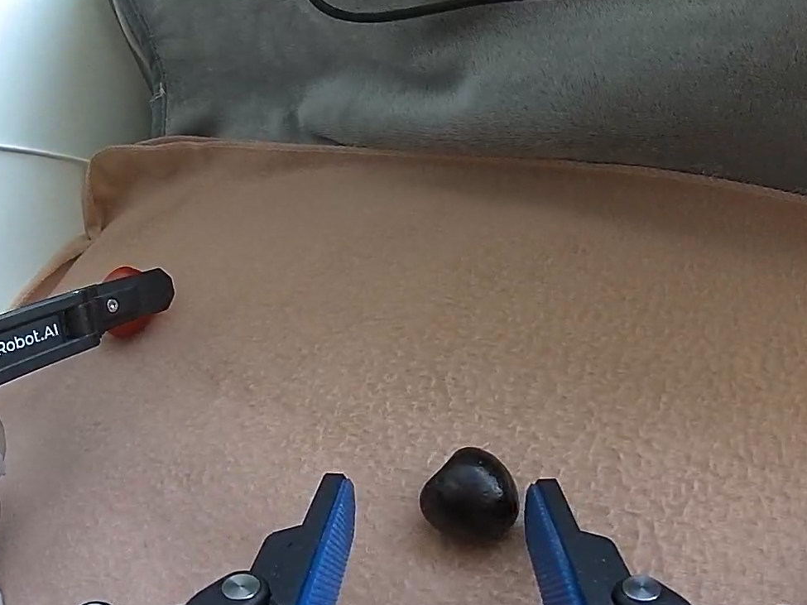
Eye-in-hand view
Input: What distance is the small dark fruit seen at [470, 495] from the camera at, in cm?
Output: 12.5 cm, roughly.
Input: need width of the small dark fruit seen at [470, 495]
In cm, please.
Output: 2.4 cm, roughly.
